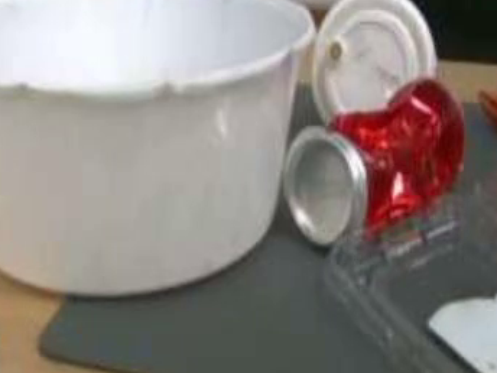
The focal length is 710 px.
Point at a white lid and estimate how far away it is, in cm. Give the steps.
Pixel: (373, 48)
Edges: (314, 61), (429, 33)
Apparent span = √((429 − 314)² + (61 − 33)²) = 118 px
True span ≈ 8.0 cm
Depth = focal length × true span / apparent span = 710 × 8.0 / 118 = 48.1 cm
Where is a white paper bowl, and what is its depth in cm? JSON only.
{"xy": [113, 110], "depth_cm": 31.0}
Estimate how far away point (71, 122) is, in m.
0.31
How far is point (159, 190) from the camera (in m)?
0.34
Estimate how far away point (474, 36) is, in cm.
72.1
